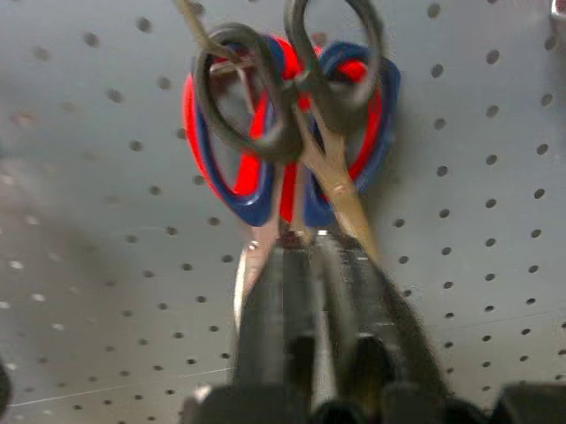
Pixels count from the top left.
3D distance between the black-handled scissors located at 292,140 and pixel 498,181 (cm): 13.6
3D distance between pixel 18,312 and pixel 450,369 (cm): 29.9
3D distance between pixel 45,34 and pixel 490,388 (cm): 36.2
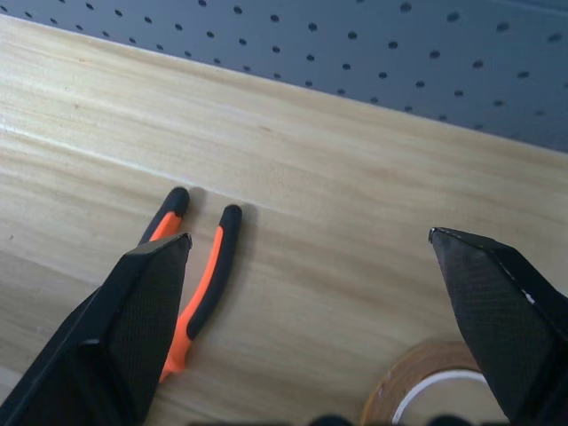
3D distance between pixel 311,405 and the yellow tape located at 417,377 (cm): 5.8
3D distance between pixel 108,182 and pixel 386,292 (cm): 19.1
3D distance between pixel 549,390 and pixel 183,217 (cm): 19.6
